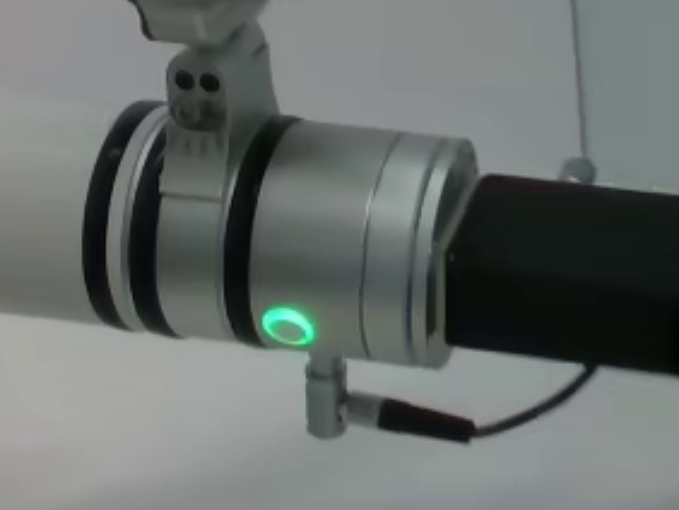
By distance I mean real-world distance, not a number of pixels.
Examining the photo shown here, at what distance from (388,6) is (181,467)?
17.16 inches

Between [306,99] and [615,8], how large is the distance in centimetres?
20.9

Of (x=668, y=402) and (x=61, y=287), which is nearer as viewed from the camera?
(x=61, y=287)

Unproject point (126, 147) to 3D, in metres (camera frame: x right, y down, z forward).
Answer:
(-0.052, -0.027, 0.370)

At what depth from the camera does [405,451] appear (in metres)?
0.547

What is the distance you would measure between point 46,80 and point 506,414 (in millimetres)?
395

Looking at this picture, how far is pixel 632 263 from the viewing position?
341 millimetres

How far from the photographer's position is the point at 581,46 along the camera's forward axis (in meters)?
0.973

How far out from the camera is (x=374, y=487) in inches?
20.38

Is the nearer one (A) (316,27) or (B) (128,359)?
(B) (128,359)

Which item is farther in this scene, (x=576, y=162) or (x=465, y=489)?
(x=576, y=162)

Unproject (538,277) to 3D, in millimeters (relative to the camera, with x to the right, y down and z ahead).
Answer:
(47, 6, 345)

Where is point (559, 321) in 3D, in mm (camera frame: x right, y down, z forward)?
(52, 16, 346)

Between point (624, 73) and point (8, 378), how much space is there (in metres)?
0.440

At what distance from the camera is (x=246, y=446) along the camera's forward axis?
0.577 m

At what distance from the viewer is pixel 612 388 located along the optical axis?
22.83 inches

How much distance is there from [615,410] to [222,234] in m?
0.247

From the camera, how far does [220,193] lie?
0.357m

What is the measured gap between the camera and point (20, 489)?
56.7 centimetres

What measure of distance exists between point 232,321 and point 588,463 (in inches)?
7.47

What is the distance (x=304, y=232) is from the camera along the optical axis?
0.354m

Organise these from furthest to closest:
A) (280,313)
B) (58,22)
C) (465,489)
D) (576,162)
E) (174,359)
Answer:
(576,162) → (58,22) → (174,359) → (465,489) → (280,313)

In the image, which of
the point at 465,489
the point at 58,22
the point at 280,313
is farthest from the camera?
the point at 58,22
